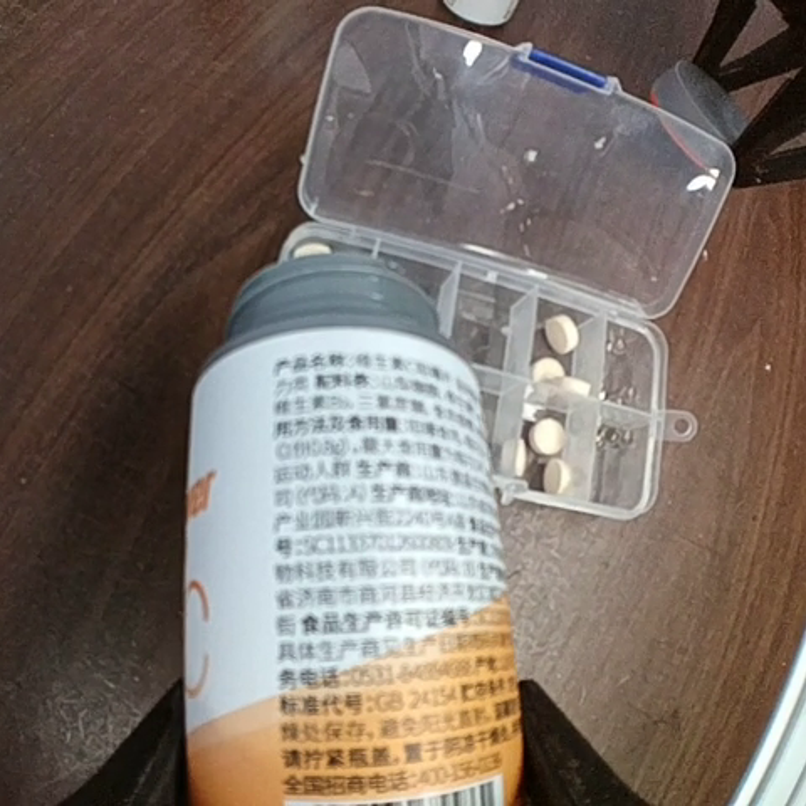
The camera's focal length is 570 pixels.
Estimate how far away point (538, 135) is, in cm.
14.1
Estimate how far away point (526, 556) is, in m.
0.17
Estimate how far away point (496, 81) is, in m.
0.13
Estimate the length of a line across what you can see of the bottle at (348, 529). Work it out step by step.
Physical size ≈ 4.5 cm
Opposite edges: (187, 529), (497, 529)
Size in the image = 497 - 187 = 310 px
